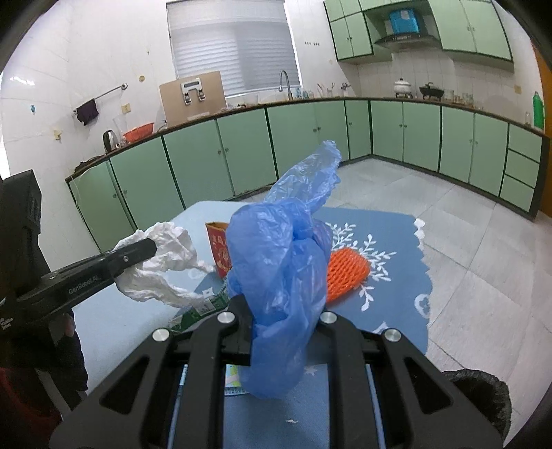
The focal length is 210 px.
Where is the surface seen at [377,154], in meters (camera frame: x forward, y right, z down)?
(2.287, 1.228, -0.882)

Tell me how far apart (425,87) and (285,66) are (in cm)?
158.8

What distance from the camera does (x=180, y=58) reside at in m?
1.432

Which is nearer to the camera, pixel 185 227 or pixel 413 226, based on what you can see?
pixel 413 226

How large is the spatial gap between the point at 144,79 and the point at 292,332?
2.298 metres

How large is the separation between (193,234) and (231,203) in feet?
0.465

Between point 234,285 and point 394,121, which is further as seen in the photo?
point 394,121

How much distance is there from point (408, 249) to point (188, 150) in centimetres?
158.2

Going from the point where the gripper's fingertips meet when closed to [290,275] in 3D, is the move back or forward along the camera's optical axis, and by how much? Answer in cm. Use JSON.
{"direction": "back", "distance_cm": 4.7}

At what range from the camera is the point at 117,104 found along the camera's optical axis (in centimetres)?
130.7

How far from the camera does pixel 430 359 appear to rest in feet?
1.571

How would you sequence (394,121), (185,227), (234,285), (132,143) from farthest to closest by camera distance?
(394,121)
(132,143)
(185,227)
(234,285)

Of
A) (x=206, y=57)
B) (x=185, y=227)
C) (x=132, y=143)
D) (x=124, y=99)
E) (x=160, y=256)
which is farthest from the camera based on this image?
(x=206, y=57)

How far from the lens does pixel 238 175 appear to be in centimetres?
172.3

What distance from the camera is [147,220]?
1.427 meters

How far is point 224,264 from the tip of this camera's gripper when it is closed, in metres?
0.183

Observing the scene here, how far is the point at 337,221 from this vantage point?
394mm

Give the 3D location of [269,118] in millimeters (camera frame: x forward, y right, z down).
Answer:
(1630, -61, -905)

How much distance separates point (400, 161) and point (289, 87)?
1.490 meters

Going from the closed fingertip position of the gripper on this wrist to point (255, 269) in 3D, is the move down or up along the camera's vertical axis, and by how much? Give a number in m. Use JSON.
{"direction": "up", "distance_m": 0.020}

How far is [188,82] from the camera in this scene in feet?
4.480

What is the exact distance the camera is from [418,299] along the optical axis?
0.653 feet

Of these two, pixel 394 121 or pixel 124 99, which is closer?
pixel 124 99

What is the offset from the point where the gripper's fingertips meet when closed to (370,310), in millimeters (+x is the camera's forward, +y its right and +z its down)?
(90, 110, 63)

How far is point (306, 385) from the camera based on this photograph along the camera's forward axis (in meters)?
0.160

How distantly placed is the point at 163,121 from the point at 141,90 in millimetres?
427

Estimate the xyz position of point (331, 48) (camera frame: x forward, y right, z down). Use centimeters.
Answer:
(202.6, 72.3, -237.9)
